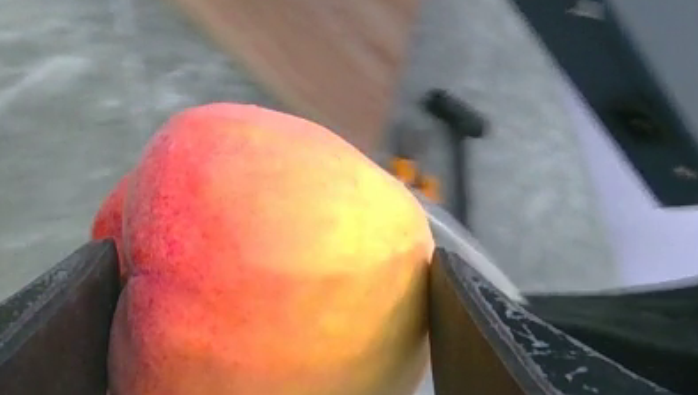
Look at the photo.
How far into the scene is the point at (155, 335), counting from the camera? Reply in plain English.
The camera sees the point at (155, 335) at a depth of 12.3 centimeters.

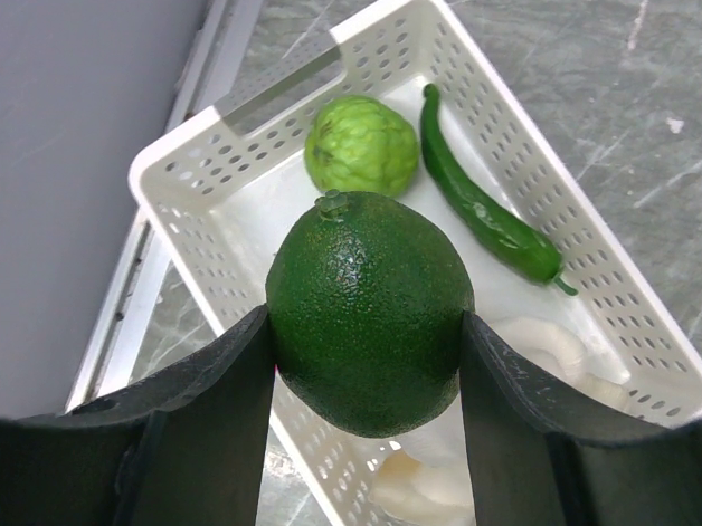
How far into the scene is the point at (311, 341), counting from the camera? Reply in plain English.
The camera sees the point at (311, 341) at a depth of 12.6 centimeters.

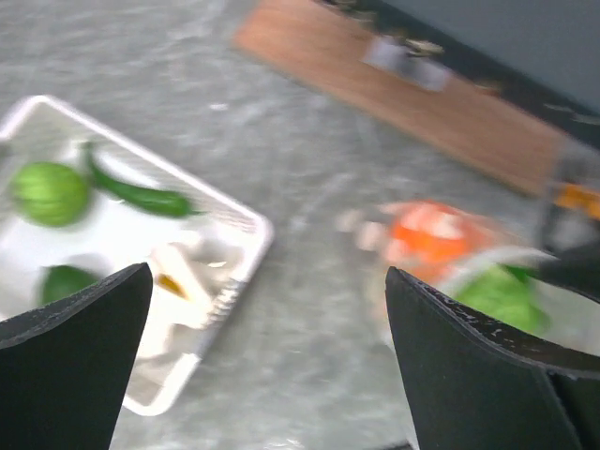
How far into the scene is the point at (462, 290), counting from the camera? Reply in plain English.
The camera sees the point at (462, 290) at a depth of 24.7 centimeters.

